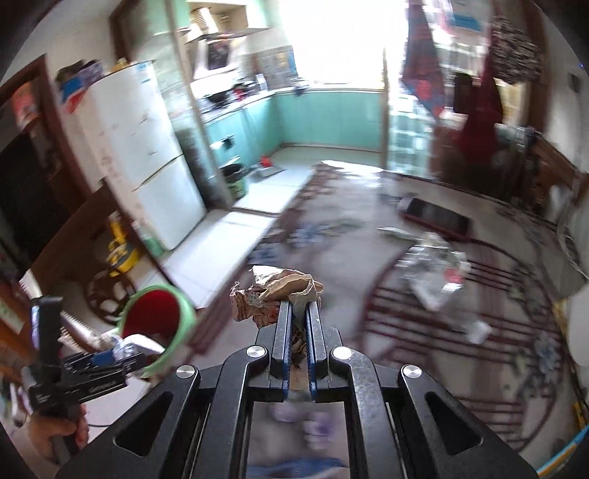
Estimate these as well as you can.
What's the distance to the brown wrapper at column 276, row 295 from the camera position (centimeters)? The brown wrapper at column 276, row 295 sits about 12.2 cm away.
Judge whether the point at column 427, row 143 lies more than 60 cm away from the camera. Yes.
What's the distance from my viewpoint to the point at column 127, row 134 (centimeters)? Approximately 103.2 cm.
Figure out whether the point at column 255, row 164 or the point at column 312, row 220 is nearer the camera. The point at column 312, row 220, it seems.
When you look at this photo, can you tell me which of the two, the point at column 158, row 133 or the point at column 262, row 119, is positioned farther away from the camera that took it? The point at column 262, row 119.
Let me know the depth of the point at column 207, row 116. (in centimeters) The camera is 176.5 cm from the point at column 207, row 116.
